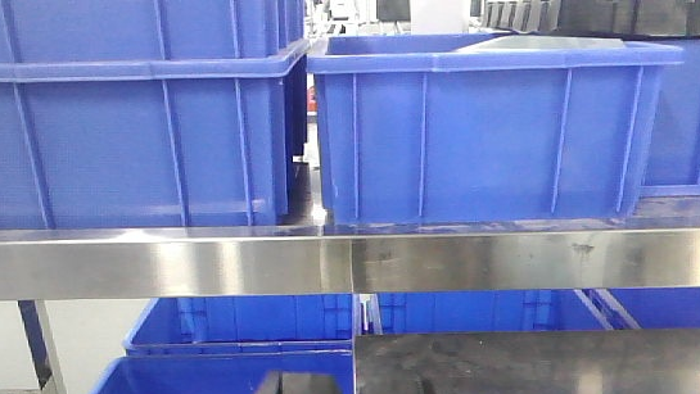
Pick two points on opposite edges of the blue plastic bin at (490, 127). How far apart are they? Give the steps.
Real size: about 32.1 cm
Edges: (319, 131), (651, 124)
Apparent size = sqrt((651 - 319)^2 + (131 - 124)^2) = 332 px
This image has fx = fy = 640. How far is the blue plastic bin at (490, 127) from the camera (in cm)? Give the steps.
Depth = focal length * real size / apparent size = 640 * 32.1 / 332 = 61.9 cm
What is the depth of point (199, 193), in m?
0.633
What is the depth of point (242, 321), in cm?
140.8
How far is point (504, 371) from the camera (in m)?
0.561
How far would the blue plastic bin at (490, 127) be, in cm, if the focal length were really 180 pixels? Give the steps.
Depth = focal length * real size / apparent size = 180 * 32.1 / 332 = 17.4 cm
